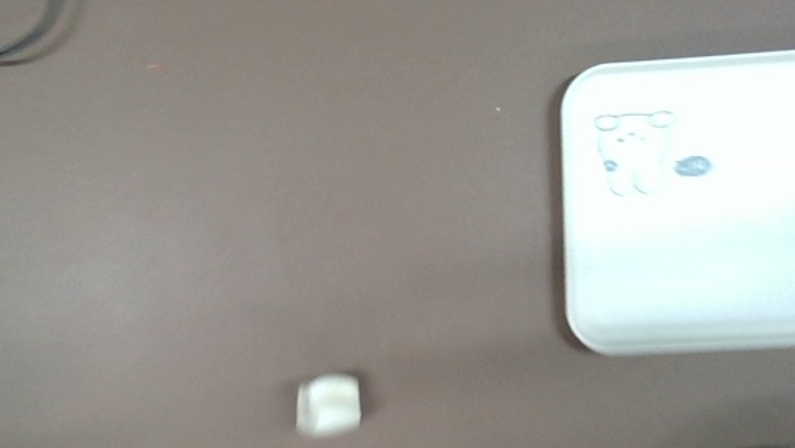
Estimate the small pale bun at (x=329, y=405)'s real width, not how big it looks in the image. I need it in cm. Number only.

5.2

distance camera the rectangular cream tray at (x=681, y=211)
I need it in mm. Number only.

471

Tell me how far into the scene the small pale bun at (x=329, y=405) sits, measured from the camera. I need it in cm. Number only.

48.0

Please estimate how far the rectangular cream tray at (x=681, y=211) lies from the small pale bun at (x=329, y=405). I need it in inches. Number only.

12.4

